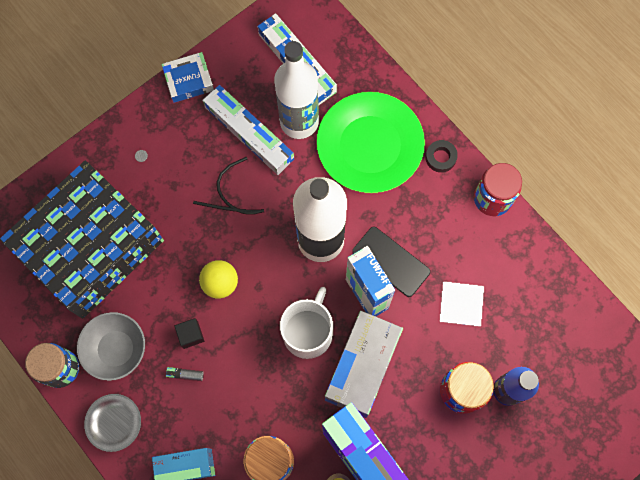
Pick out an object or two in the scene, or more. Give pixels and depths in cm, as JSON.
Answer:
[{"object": "plate", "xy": [370, 142], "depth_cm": 172.7}, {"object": "box", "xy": [82, 239], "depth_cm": 158.4}]

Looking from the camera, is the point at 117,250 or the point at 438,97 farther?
the point at 438,97

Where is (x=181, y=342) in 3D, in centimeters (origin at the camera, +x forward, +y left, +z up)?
(159.4, 24.8, -18.3)

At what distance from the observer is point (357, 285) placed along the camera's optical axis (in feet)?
5.118

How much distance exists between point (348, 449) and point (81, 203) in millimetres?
670

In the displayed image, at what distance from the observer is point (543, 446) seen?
1581mm

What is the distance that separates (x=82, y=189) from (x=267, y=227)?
13.60 inches

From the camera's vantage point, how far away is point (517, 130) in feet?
8.309

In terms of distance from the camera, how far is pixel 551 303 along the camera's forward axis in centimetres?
164.7

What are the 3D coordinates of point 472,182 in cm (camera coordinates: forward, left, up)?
(170.9, -29.2, 11.0)

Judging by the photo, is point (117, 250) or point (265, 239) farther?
point (265, 239)

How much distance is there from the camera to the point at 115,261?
157.3cm

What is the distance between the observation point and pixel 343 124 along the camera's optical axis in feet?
5.690

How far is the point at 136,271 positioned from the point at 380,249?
459mm

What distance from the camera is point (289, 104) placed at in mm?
1580

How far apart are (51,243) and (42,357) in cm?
20.2

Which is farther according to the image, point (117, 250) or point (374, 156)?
point (374, 156)

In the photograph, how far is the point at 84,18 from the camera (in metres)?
2.635
